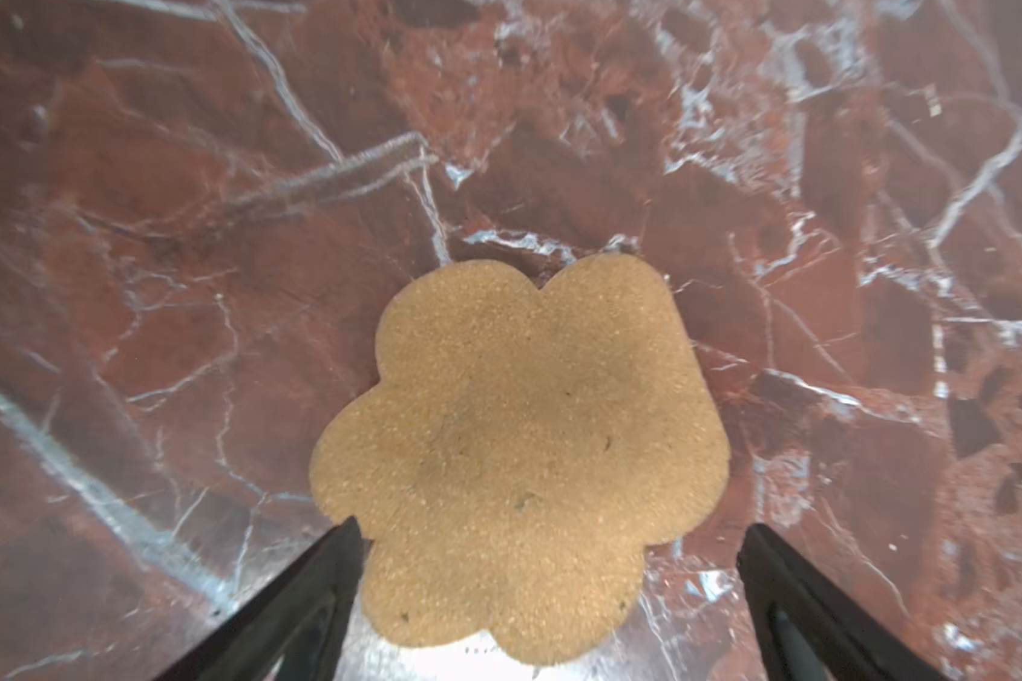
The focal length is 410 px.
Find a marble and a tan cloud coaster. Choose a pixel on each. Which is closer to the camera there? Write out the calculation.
Marble: at (843, 135), depth ≈ 16.1 cm
Tan cloud coaster: at (529, 452), depth ≈ 12.6 cm
Depths: 12.6 < 16.1
Closer: tan cloud coaster
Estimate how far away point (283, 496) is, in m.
0.118
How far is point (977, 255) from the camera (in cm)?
17.2
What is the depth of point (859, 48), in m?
0.165
